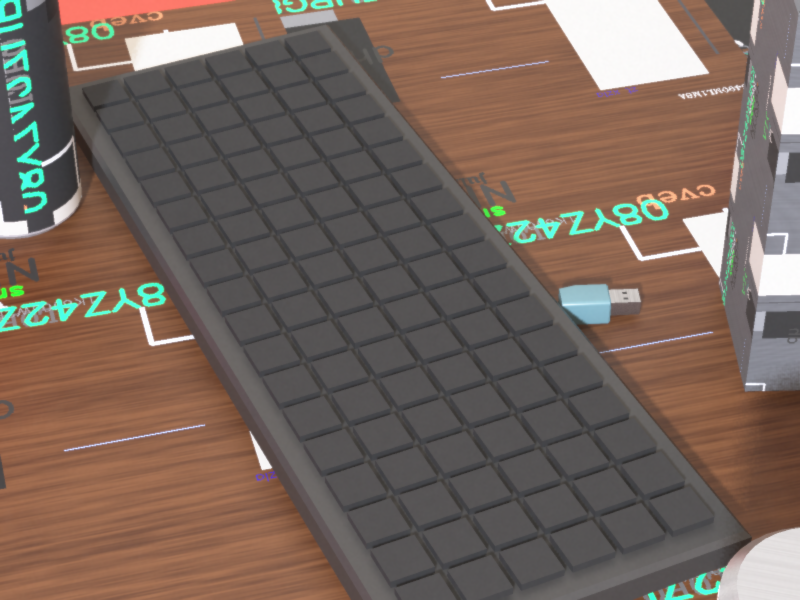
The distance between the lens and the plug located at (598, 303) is 79 cm.
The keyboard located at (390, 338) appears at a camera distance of 76 cm.
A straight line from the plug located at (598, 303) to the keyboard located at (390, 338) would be 8 cm long.
